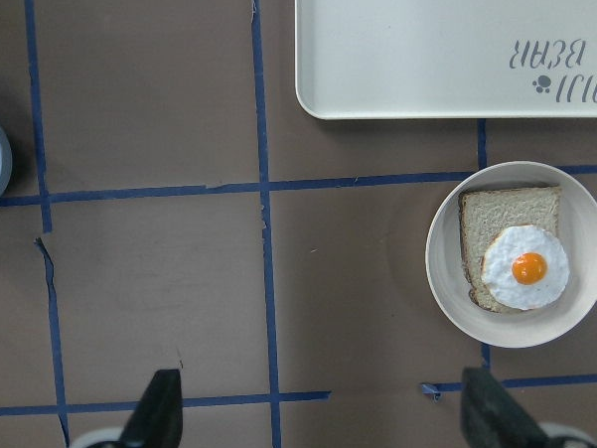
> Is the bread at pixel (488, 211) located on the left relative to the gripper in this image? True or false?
False
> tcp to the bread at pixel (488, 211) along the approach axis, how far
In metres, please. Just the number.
0.333
